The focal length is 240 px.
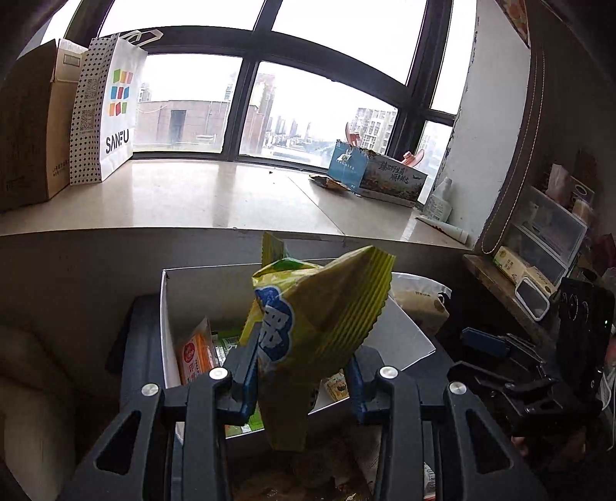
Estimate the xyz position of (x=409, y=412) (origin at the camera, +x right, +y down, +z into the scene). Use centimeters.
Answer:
(3.3, 4.5, 5.8)

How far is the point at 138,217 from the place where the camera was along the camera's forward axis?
31.1 centimetres

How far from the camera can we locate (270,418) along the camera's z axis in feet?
0.305

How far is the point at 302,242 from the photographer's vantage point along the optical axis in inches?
16.15

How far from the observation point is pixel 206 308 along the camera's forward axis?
0.304 metres

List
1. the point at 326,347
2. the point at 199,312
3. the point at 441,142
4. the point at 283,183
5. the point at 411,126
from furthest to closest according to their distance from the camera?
1. the point at 411,126
2. the point at 441,142
3. the point at 283,183
4. the point at 199,312
5. the point at 326,347

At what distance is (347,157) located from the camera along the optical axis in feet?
2.538

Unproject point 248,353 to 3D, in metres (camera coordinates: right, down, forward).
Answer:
(-0.024, 0.037, 0.095)

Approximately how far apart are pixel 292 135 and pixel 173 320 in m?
0.807

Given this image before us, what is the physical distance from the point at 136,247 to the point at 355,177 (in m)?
0.675

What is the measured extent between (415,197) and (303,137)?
1.656ft

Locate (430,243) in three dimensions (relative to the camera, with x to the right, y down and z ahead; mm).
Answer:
(331, -61, 555)

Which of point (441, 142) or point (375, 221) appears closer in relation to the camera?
point (375, 221)

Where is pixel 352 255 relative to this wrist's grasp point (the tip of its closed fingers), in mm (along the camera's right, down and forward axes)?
(18, -39, -43)

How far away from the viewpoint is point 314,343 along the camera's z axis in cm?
8.7

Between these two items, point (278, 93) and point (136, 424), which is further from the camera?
point (278, 93)

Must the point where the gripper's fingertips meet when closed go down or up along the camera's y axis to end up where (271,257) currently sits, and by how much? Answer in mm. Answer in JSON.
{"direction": "up", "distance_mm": 40}

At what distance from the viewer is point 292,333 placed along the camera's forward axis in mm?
87

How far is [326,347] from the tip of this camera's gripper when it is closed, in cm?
4.3

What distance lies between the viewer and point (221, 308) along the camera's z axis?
0.318m

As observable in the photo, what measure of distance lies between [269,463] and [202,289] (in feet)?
0.759

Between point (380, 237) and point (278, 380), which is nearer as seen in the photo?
point (278, 380)

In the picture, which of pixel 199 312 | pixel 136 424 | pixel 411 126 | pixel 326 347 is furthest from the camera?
pixel 411 126

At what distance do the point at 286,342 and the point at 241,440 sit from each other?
11.7cm

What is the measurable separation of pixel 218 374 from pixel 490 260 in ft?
3.048

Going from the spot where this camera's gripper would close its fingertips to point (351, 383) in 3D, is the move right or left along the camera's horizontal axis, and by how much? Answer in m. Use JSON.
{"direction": "right", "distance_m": 0.019}

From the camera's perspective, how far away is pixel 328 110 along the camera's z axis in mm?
796
